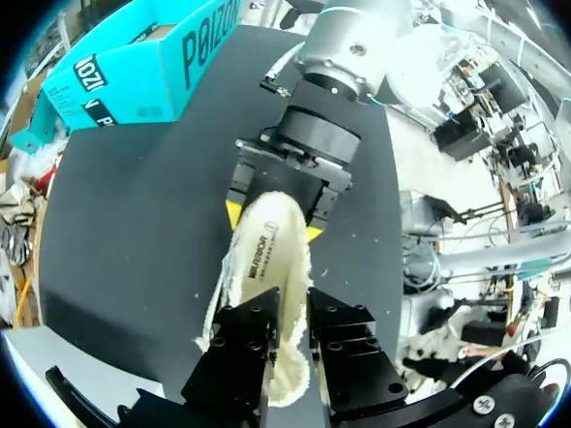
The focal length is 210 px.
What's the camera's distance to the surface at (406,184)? Maybe 133.3 centimetres.
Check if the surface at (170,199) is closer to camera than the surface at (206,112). Yep
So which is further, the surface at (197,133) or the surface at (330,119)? The surface at (197,133), I'd say.
